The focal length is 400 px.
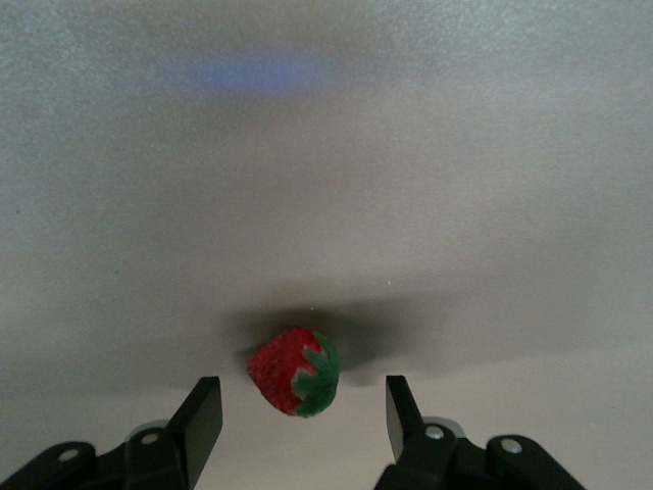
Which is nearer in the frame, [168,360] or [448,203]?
[448,203]

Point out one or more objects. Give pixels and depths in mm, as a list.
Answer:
- small red green-topped strawberry [296, 373]: 142 mm

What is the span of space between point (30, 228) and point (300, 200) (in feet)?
0.315

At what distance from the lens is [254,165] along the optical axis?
0.128 m

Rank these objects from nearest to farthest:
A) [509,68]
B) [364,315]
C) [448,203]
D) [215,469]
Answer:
[509,68], [448,203], [364,315], [215,469]

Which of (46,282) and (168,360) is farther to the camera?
(168,360)

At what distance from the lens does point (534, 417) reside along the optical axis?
19.5cm

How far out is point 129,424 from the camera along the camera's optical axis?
192 millimetres

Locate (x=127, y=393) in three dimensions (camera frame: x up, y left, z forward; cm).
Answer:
(-6.8, 9.3, 18.1)

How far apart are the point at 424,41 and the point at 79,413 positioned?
0.215 metres

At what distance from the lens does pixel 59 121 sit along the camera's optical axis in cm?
12.0

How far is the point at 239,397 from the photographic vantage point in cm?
18.3

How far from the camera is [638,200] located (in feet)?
0.449

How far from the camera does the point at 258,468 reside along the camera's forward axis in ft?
0.696

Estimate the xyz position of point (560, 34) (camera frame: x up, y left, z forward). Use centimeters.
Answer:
(6.0, -6.5, 11.1)

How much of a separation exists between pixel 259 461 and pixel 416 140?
7.18 inches

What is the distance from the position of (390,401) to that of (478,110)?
0.103 metres

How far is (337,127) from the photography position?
0.123 m
